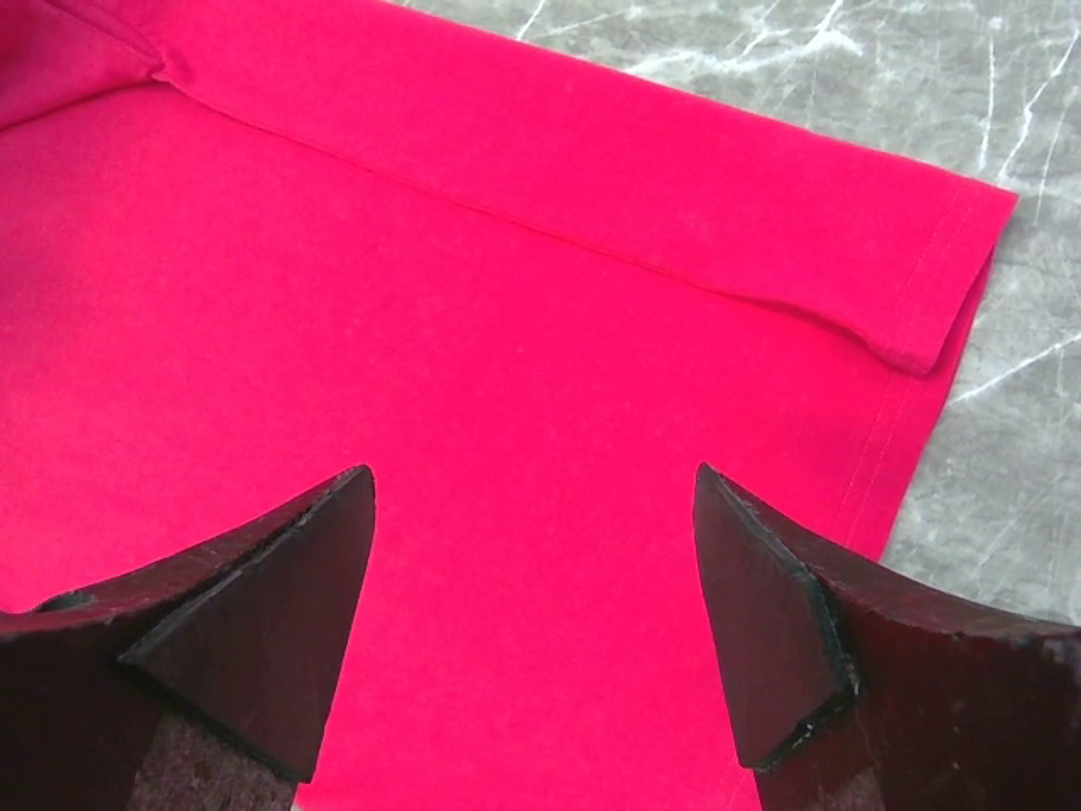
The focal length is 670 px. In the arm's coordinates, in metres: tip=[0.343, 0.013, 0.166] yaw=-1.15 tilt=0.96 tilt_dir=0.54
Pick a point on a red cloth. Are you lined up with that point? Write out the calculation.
Red cloth: at (316, 237)
Going straight down, the gripper lands at: (606, 469)
Gap right in the image ≈ -0.144 m
Gap up in the image ≈ 0.115 m
Image right, in the arm's axes = (cos(yaw), sin(yaw)) = (cos(-1.15), sin(-1.15)) = (0.408, -0.913)
Image up, in the arm's axes = (-sin(yaw), cos(yaw)) = (0.913, 0.408)
Move = gap right × image right + gap up × image up = -0.144 × (0.408, -0.913) + 0.115 × (0.913, 0.408) = (0.046, 0.178) m
New position = tip + move = (0.343, 0.013) + (0.046, 0.178) = (0.389, 0.191) m
Distance to move = √(0.046² + 0.178²) = 0.184 m
Lined up (within 0.02 m)? 0.184 ≥ 0.02, so no
